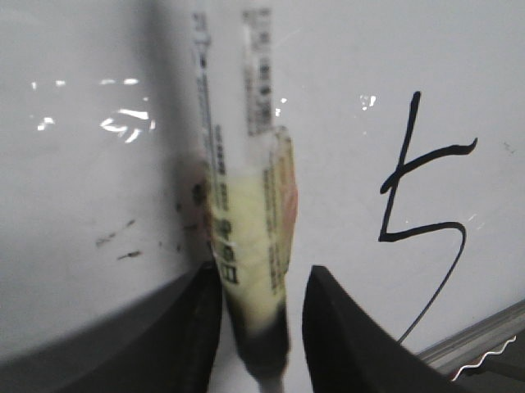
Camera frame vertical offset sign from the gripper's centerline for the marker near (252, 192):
up
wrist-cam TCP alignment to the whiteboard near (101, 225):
left: 3.9 centimetres, up: 2.6 centimetres
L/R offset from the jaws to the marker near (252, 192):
left: 0.2 centimetres
